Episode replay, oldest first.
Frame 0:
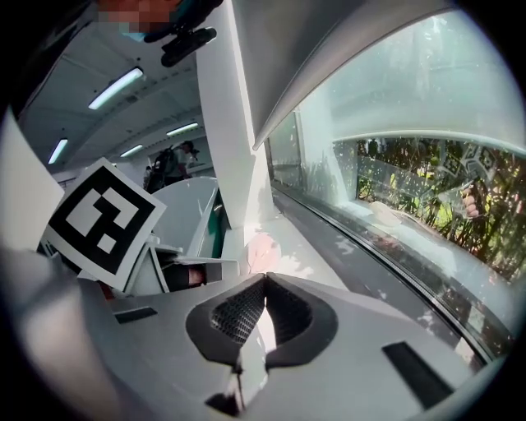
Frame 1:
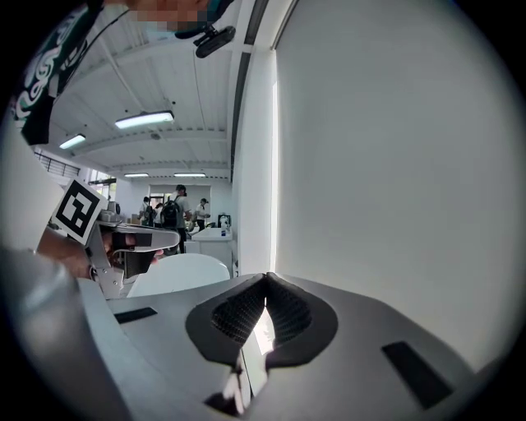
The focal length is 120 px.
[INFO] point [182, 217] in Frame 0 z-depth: 940 millimeters.
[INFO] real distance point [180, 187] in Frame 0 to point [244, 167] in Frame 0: 843 millimeters.
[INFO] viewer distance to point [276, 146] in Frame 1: 621 millimeters.
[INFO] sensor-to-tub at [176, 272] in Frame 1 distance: 955 millimeters.
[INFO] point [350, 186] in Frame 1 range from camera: 243 millimeters.
